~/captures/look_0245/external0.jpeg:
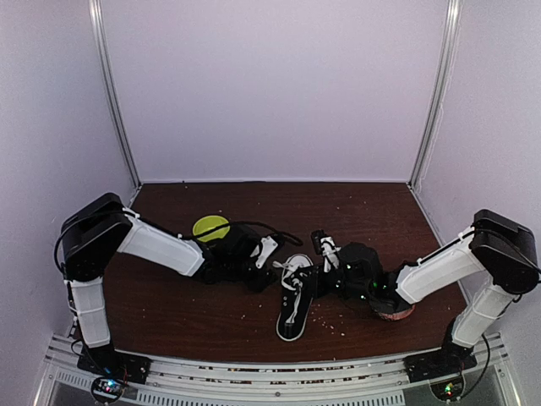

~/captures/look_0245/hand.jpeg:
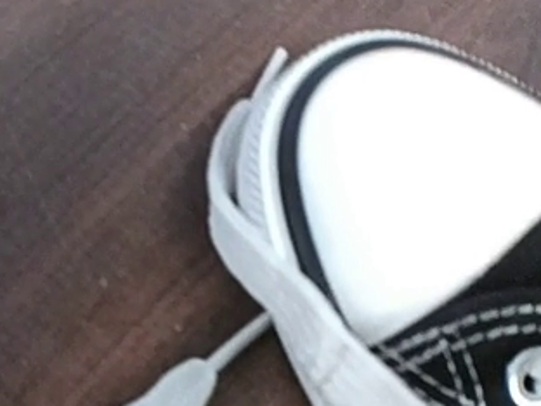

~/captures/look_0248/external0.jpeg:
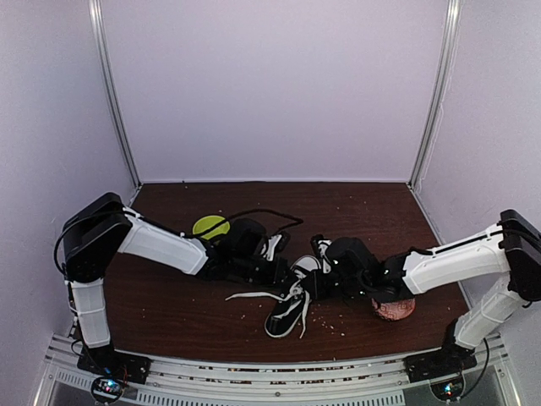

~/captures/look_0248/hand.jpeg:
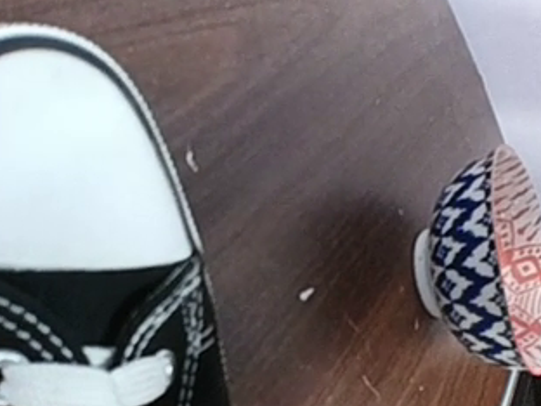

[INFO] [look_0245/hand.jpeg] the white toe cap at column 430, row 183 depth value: 97 millimetres.
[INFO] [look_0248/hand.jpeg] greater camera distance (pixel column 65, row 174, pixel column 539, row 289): Pixel column 539, row 289.
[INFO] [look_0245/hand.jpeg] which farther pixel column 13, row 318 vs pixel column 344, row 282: Pixel column 13, row 318.
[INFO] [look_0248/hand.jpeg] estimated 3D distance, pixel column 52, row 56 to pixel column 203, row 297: 63 millimetres.
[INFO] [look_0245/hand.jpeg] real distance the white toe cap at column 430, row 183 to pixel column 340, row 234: 19 millimetres.
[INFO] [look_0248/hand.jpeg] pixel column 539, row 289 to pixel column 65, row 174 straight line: 297 millimetres.
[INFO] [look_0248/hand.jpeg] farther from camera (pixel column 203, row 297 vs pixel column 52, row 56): Pixel column 203, row 297.
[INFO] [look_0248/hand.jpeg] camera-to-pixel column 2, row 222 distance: 91 millimetres.
